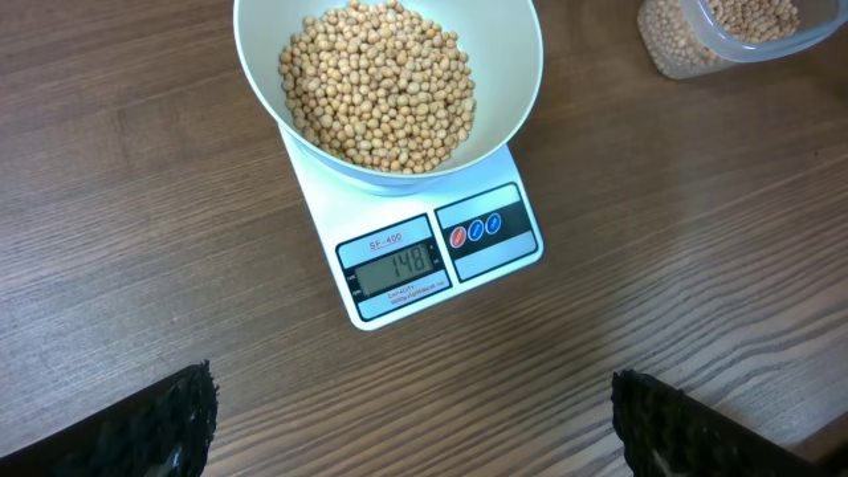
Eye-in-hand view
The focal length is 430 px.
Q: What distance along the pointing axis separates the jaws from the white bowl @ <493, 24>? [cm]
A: 24.2 cm.
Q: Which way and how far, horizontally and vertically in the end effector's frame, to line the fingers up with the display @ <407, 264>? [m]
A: Left 0.012 m, then down 0.075 m.
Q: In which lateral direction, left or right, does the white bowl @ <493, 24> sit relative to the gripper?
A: Right.
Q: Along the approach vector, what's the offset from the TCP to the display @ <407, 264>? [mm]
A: 190 mm.
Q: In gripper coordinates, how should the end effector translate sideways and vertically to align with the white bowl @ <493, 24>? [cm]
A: Right 4.4 cm, then up 7.5 cm.
